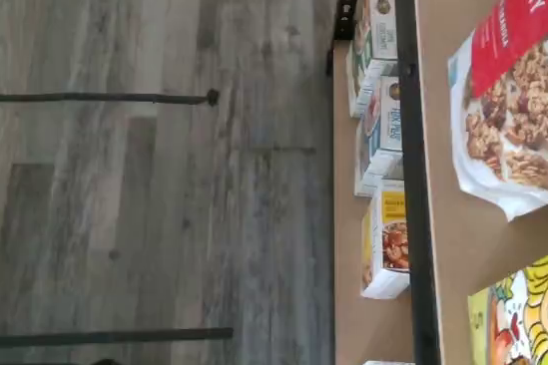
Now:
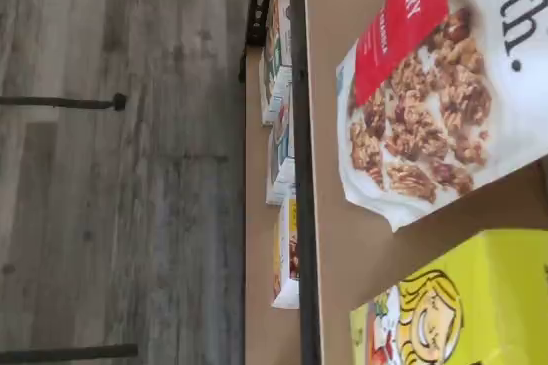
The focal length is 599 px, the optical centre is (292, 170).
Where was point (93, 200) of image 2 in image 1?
[190, 191]
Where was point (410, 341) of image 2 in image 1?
[540, 322]
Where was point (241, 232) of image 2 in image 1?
[329, 223]
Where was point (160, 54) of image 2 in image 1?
[250, 50]
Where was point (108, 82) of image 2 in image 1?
[202, 78]
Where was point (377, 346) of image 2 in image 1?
[501, 328]
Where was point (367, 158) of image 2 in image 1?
[485, 148]
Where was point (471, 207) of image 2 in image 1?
out of view
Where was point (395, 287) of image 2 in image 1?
[521, 272]
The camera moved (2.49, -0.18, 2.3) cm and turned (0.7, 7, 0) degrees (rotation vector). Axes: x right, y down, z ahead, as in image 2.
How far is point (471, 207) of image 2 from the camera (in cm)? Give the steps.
Same point in image 1: out of view, so can't triangulate
Estimated depth ≈ 36.9 cm
